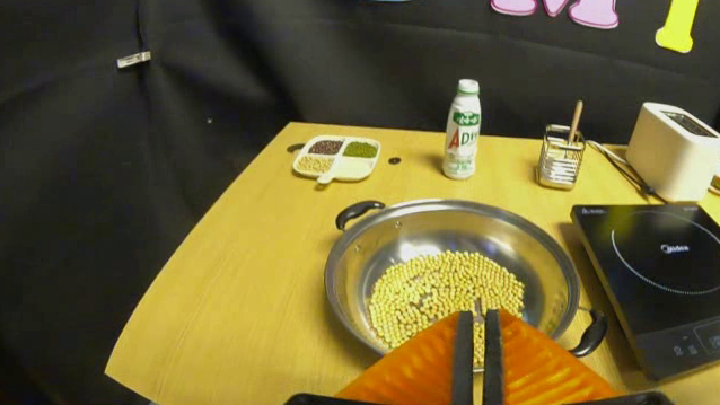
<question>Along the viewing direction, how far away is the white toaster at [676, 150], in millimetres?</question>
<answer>469</answer>
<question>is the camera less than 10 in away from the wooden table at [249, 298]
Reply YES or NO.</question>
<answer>NO.</answer>
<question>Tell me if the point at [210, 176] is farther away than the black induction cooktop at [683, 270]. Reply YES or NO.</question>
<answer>YES.</answer>
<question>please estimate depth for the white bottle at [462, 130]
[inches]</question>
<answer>24.0</answer>
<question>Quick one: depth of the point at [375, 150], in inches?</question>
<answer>29.5</answer>
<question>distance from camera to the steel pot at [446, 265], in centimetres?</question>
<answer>46.3</answer>
